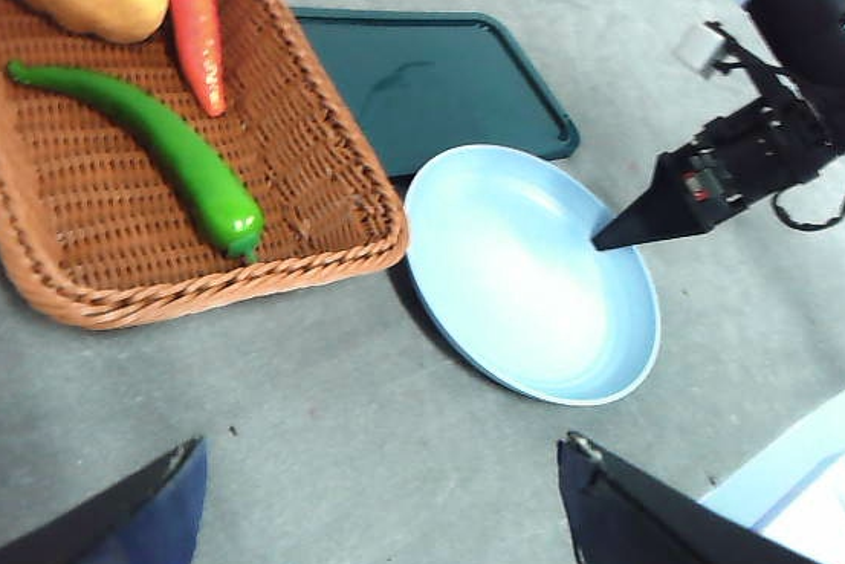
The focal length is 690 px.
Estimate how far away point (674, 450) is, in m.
0.461
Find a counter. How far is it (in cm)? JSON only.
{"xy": [344, 470], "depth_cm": 35.3}
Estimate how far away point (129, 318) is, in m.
0.281
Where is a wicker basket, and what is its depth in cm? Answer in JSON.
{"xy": [69, 294], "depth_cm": 27.1}
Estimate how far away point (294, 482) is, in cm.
33.9
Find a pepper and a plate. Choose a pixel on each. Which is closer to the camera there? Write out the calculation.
Pepper: pixel (161, 141), depth ≈ 36.4 cm
Plate: pixel (535, 278), depth ≈ 48.6 cm
Compare the depths: 36.4 < 48.6
Closer: pepper
